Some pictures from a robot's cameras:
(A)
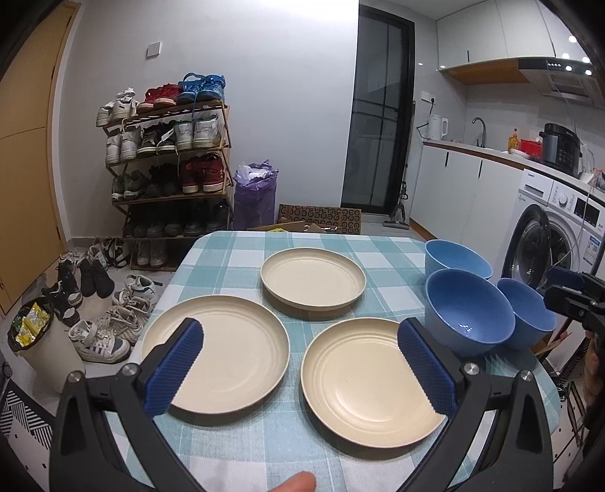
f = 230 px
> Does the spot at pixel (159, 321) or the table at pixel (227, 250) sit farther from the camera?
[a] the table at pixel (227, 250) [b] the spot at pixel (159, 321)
a
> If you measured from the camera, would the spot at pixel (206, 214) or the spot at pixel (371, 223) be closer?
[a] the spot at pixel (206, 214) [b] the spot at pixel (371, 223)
a
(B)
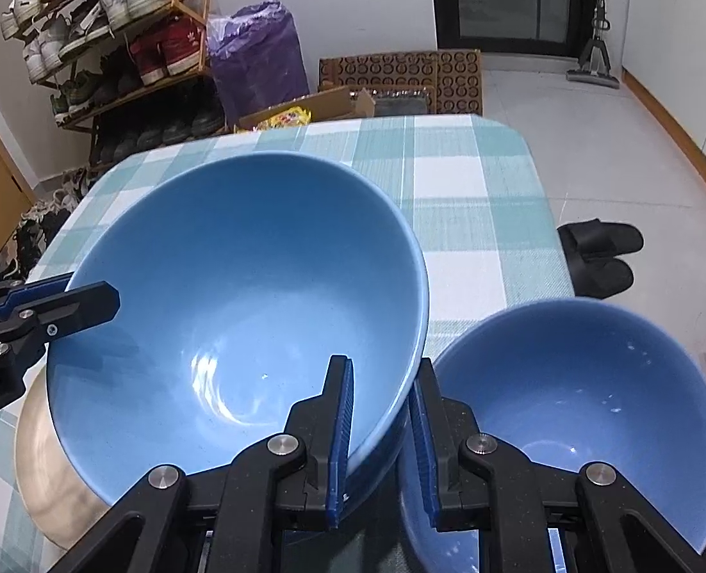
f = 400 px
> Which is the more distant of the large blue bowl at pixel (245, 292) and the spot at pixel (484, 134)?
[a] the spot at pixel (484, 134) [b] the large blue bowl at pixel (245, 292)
a
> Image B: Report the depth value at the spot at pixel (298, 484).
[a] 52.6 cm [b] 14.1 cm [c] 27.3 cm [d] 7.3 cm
d
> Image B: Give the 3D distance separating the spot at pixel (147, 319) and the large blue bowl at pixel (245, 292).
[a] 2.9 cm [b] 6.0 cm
b
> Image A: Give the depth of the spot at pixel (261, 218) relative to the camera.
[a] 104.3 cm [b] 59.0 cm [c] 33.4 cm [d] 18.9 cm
a
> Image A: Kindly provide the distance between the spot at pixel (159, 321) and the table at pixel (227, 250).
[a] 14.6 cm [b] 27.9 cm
b
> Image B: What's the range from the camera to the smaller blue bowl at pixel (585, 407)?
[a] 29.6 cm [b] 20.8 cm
b
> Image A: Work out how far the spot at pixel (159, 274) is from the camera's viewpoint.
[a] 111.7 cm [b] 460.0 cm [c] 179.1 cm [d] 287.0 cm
a
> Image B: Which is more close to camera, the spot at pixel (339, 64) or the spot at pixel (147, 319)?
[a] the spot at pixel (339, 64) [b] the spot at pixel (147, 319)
b
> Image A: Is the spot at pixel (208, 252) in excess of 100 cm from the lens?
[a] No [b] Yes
a
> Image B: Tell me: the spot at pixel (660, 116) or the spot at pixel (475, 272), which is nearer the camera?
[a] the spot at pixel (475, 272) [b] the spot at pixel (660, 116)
a
